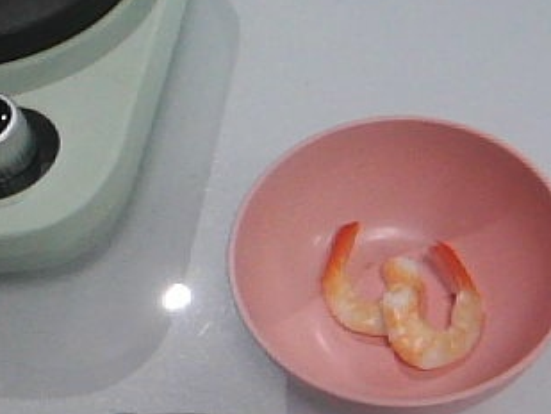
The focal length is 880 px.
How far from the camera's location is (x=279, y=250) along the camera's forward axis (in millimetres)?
371

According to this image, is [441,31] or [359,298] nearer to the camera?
[359,298]

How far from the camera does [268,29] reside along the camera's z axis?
0.50 metres

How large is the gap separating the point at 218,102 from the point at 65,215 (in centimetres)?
13.8

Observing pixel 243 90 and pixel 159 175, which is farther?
pixel 243 90

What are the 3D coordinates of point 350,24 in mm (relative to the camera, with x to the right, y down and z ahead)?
(43, -103, 501)

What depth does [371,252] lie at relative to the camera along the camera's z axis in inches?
15.41

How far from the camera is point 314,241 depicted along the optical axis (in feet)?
1.27

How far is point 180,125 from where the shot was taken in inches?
18.30

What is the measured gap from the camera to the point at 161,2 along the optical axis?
1.421ft

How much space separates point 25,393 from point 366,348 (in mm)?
144

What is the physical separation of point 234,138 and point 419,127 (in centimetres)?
11.6

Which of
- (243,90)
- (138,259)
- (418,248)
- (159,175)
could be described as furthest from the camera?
(243,90)

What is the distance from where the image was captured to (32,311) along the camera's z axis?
406mm

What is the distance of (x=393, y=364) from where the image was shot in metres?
0.36

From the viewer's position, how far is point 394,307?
36.0cm

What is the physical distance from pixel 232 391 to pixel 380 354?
2.55 inches

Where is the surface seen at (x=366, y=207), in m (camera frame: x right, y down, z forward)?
(0.041, 0.000, 0.393)

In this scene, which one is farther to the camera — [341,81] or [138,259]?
[341,81]

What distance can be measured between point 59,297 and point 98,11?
0.430 feet

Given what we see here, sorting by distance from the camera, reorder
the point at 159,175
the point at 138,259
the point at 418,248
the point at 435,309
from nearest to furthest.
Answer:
1. the point at 435,309
2. the point at 418,248
3. the point at 138,259
4. the point at 159,175

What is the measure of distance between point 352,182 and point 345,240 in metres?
0.03

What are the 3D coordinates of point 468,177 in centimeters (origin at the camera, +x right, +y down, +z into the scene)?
(8.4, -1.3, 37.8)
